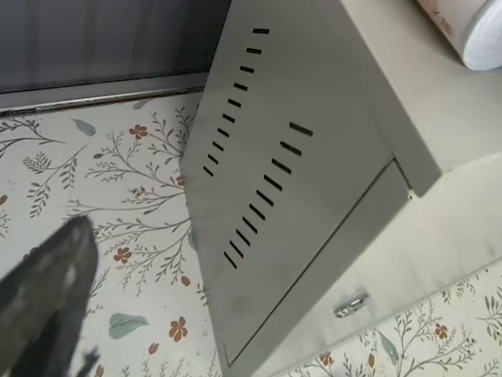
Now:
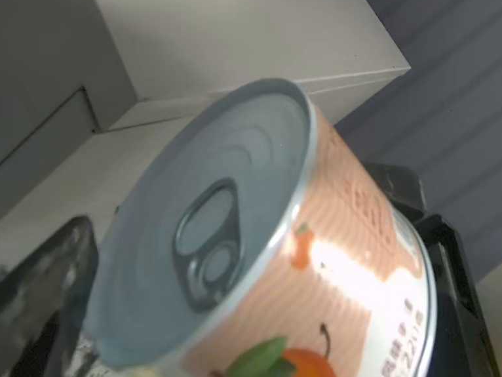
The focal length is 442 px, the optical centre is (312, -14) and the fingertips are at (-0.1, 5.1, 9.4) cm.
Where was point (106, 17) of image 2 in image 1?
[402, 99]
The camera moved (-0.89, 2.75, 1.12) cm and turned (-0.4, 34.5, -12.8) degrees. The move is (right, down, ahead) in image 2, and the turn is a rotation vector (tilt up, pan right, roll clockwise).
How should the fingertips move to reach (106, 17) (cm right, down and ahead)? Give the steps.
Match in image 1: (402, 99)
Lens distortion: small, but non-square pixels can throw off triangulation
Depth by eye ≈ 16.8 cm
Right of the camera = (x - centre x) · depth / focal length = (106 - 312) · 16.8 / 442 = -7.8 cm
Down from the camera = (y - centre y) · depth / focal length = (17 - (-14)) · 16.8 / 442 = 1.2 cm
Offset = (right, down, depth) - fingertips = (-7.8, 1.2, 16.8) - (-0.1, 5.1, 9.4) = (-7.7, -3.9, 7.4) cm
Is that point where the fingertips would close? no
